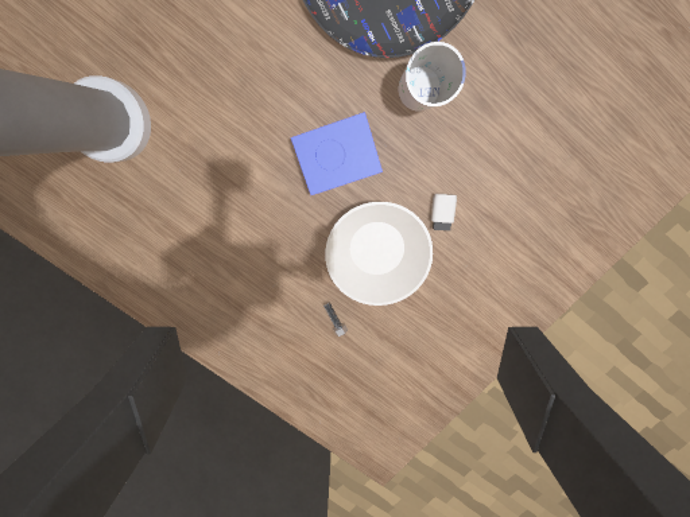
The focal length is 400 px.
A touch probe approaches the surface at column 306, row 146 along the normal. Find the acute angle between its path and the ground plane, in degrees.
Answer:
90
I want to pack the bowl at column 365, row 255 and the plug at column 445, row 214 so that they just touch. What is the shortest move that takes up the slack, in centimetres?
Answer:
1.9
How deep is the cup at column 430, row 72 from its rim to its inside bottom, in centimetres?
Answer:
8.1
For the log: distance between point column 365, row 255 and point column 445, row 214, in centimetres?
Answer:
10.6
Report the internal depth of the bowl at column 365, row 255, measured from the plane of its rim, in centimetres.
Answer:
3.1
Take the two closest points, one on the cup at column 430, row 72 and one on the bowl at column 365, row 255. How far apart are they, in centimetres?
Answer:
10.1
